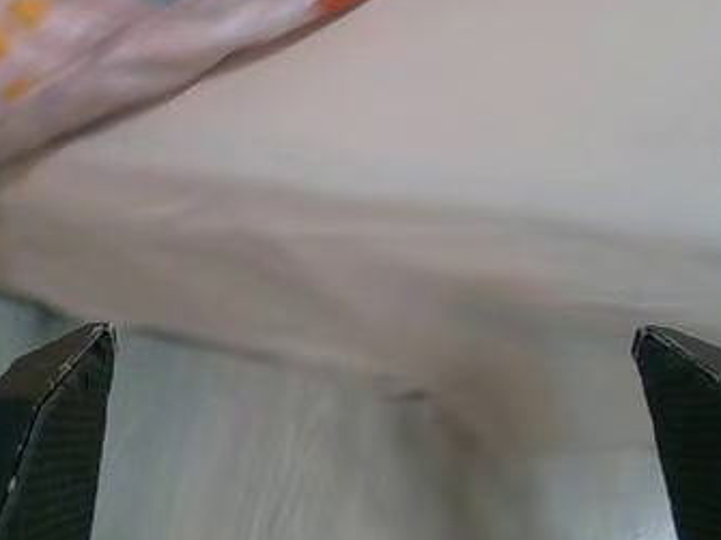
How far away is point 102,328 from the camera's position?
108 mm

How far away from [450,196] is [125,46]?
140 millimetres

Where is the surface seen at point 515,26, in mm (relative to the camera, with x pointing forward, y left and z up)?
(338, -60, 94)

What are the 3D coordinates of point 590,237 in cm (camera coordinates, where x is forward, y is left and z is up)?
(32.0, -8.3, 1.2)

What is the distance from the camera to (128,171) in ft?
1.256

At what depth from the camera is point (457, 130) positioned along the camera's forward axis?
0.337 m

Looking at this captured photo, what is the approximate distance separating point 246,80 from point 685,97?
17.3 cm

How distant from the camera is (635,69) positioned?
1.047ft

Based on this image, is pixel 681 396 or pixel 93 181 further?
pixel 93 181

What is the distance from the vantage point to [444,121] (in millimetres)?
339

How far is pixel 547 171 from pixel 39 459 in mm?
266

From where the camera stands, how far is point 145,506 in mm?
852

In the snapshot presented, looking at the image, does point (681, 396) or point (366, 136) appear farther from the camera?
point (366, 136)

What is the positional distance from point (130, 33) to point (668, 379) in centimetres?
27.3

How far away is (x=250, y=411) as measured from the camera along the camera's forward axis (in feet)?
2.776

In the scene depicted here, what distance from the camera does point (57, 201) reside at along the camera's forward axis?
40.4 cm

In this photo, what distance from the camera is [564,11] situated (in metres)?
0.334

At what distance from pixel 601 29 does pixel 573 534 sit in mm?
532

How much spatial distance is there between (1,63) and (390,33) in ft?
0.510

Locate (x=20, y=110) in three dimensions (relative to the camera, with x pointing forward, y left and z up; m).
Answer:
(0.348, 0.140, 0.066)

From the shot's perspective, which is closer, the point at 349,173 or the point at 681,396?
the point at 681,396
